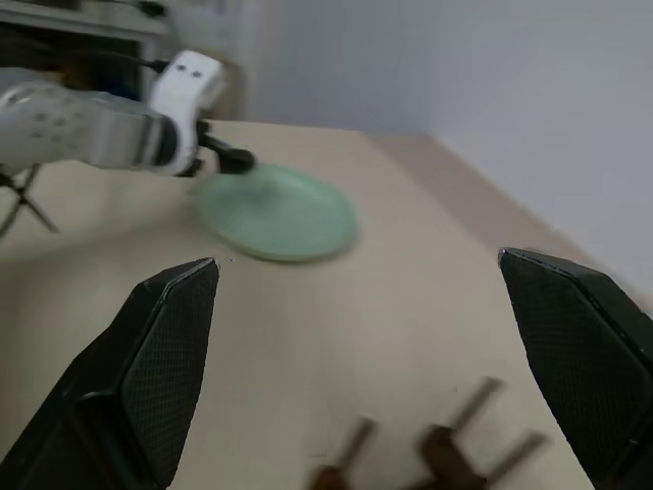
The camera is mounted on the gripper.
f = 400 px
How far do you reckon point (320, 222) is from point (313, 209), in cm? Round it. It comes to 3 cm.
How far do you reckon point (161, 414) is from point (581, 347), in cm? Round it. It comes to 7 cm.
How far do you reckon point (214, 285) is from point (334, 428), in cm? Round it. It comes to 24 cm.
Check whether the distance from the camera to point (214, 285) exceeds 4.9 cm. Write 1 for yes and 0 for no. 1
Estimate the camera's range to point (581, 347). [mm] 71 mm or so.
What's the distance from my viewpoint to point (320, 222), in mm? 522 mm.
